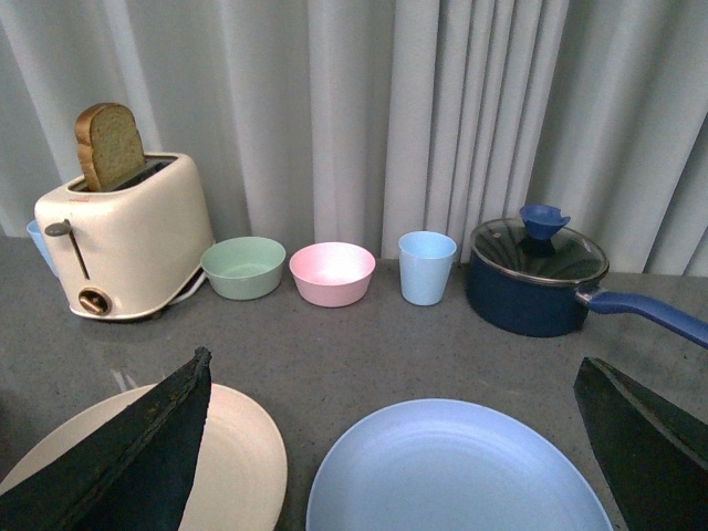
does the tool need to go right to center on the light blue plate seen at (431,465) Yes.
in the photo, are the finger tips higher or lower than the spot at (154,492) The finger tips are higher in the photo.
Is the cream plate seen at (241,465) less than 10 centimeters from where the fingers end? No.
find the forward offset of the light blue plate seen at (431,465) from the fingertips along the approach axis Around 17.3 centimeters to go.
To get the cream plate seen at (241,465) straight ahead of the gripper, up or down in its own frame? The gripper should go down.
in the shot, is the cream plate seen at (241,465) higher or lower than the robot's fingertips The cream plate seen at (241,465) is lower in the shot.
